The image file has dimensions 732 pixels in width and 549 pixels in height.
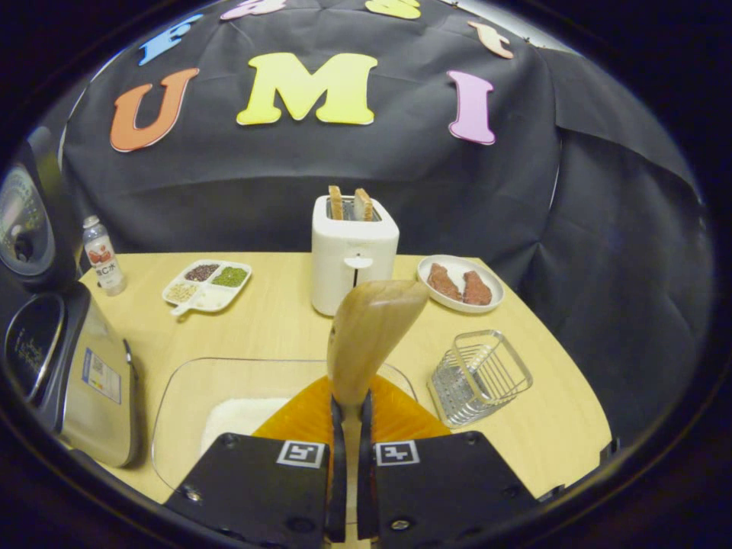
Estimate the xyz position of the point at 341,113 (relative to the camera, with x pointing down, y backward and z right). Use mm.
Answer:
(-483, -510, -52)

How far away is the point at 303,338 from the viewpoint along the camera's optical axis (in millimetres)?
347

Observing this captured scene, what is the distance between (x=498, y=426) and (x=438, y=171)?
707 mm

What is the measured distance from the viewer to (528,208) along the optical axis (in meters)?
0.77

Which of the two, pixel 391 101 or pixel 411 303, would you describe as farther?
pixel 391 101

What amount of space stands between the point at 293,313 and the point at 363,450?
349 mm

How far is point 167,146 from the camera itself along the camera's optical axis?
40.3 centimetres

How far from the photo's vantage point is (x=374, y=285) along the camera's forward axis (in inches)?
3.57

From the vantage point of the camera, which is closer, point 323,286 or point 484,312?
point 323,286

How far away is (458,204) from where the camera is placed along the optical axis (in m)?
0.71

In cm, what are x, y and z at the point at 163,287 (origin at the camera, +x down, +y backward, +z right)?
(2.7, -38.3, -42.3)

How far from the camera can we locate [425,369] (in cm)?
32.1

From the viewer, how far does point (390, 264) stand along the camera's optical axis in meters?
0.36

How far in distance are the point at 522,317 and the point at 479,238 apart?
1.409ft

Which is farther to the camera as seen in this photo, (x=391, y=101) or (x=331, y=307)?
(x=391, y=101)

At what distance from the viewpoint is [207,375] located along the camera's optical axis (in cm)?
25.1

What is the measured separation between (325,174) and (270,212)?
187 millimetres
